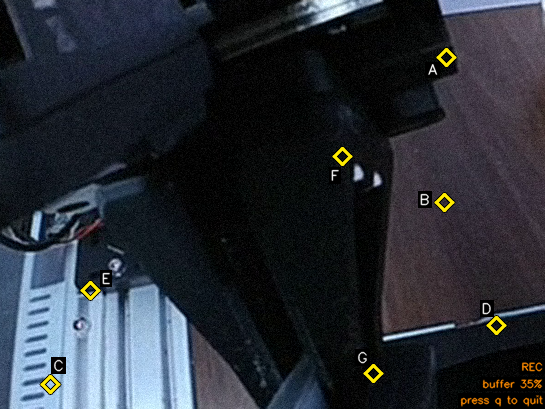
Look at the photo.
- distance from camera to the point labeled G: 12 cm
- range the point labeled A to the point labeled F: 4 cm
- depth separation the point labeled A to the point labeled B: 28 cm
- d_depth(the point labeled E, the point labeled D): 8 cm
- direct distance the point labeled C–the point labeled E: 7 cm
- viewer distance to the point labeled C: 38 cm
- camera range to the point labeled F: 11 cm
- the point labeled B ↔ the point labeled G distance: 32 cm
